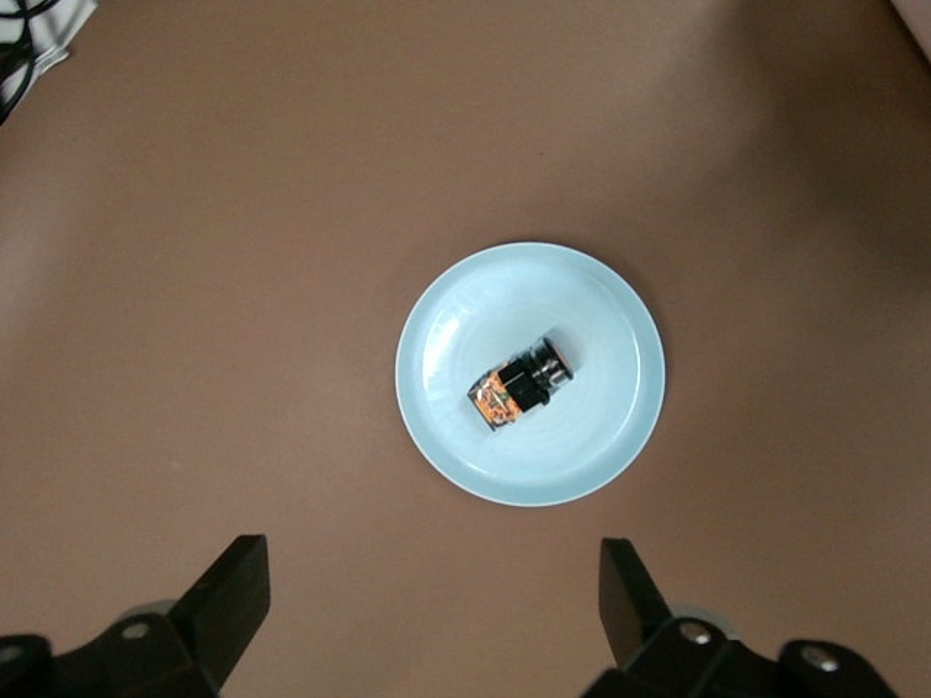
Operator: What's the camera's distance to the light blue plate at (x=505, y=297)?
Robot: Around 393 mm
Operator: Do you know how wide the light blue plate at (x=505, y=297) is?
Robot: Around 185 mm
